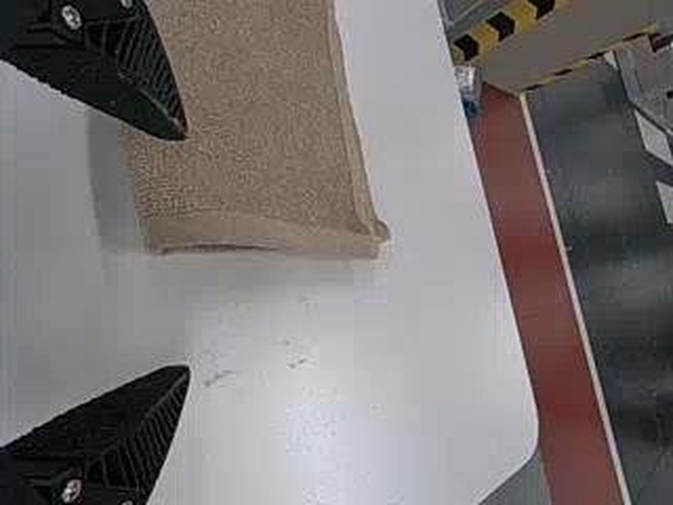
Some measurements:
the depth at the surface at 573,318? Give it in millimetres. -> It's about 2566 mm away.
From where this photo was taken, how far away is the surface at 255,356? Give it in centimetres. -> Roughly 25 cm from the viewpoint.
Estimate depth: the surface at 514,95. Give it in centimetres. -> The depth is 276 cm.
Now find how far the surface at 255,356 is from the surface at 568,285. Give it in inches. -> Roughly 110 in in a straight line.
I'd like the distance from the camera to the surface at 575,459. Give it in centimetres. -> 218 cm from the camera.
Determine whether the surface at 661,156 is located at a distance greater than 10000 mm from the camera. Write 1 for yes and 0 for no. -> 0
